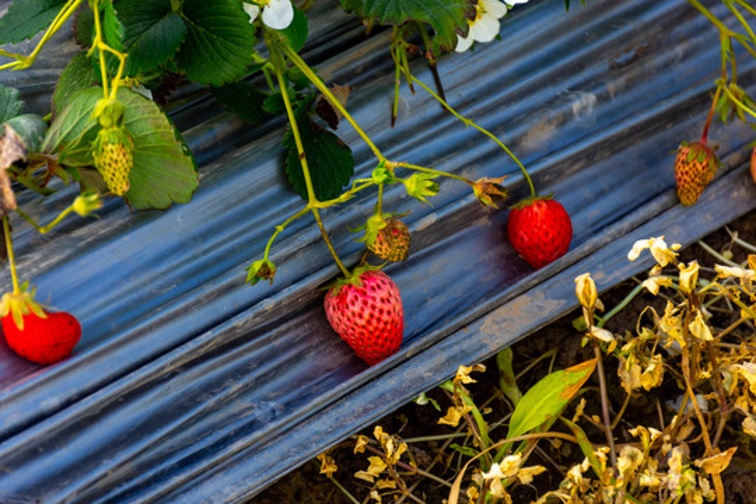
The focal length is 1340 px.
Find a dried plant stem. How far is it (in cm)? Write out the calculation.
Position in the image: (605, 405)
Edges: (595, 340), (613, 466)
Size in the image = sqrt((613 - 595)**2 + (466 - 340)**2) = 127 px
Real size ~ 5.5 cm
Distance = focal length * real size / size in the image = 1340 * 5.5 / 127 = 58.0 cm
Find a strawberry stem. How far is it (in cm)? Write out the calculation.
Position in the image: (301, 153)
Edges: (268, 41), (346, 276)
Size in the image = sqrt((346 - 268)**2 + (276 - 41)**2) = 248 px
Real size ~ 10.6 cm
Distance = focal length * real size / size in the image = 1340 * 10.6 / 248 = 57.3 cm
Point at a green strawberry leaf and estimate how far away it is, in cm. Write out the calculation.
Position in the image: (150, 147)
Edges: (60, 111), (196, 184)
Size in the image = sqrt((196 - 60)**2 + (184 - 111)**2) = 154 px
Real size ~ 6.4 cm
Distance = focal length * real size / size in the image = 1340 * 6.4 / 154 = 55.7 cm
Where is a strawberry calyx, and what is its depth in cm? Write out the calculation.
Position in the image: (350, 279)
Edges: (328, 291), (381, 265)
Size in the image = sqrt((381 - 328)**2 + (291 - 265)**2) = 59 px
Real size ~ 2.7 cm
Distance = focal length * real size / size in the image = 1340 * 2.7 / 59 = 61.3 cm
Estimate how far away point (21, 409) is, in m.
0.588
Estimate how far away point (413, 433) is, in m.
0.645
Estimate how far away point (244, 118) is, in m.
0.631
